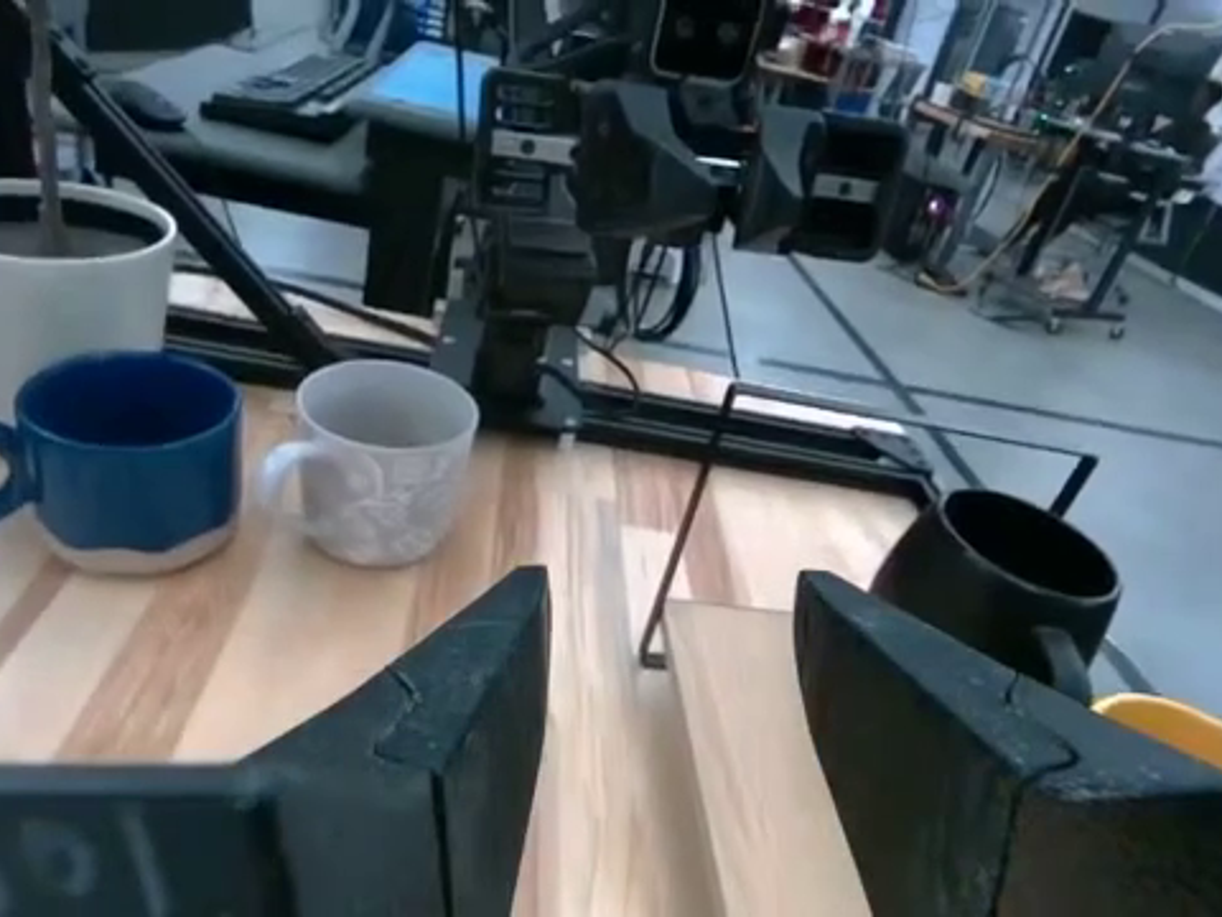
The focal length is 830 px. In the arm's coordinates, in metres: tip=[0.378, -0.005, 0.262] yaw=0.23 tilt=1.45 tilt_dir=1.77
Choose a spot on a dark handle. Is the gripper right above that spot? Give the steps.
Dark handle: at (1060, 666)
Where the gripper would land: below the picture
Gap right in the picture: about 0.216 m
Gap up in the picture: about 0.181 m
Picture right, in the arm's axes = (cos(yaw), sin(yaw)) = (cos(0.23), sin(0.23)) = (0.974, 0.228)
Picture up, in the arm's axes = (-sin(yaw), cos(yaw)) = (-0.228, 0.974)
Move = gap right * picture right + gap up * picture up = 0.216 * (0.974, 0.228) + 0.181 * (-0.228, 0.974) = (0.169, 0.226) m
Target = tip + move = (0.378, -0.005) + (0.169, 0.226) = (0.547, 0.221) m
Distance to move = sqrt(0.169^2 + 0.226^2) = 0.282 m
Lined up (within 0.02 m)? 0.282 >= 0.02, so no
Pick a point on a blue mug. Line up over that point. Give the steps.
Blue mug: at (120, 449)
Where the gripper would land: below the picture
Gap right in the picture: about -0.227 m
Gap up in the picture: about 0.286 m
Picture right, in the arm's axes = (cos(yaw), sin(yaw)) = (cos(0.23), sin(0.23)) = (0.974, 0.228)
Picture up, in the arm's axes = (-sin(yaw), cos(yaw)) = (-0.228, 0.974)
Move = gap right * picture right + gap up * picture up = -0.227 * (0.974, 0.228) + 0.286 * (-0.228, 0.974) = (-0.286, 0.227) m
Target = tip + move = (0.378, -0.005) + (-0.286, 0.227) = (0.092, 0.222) m
Distance to move = sqrt((-0.286)^2 + 0.227^2) = 0.365 m
Lined up before moving (within 0.02 m)? 0.365 >= 0.02, so no
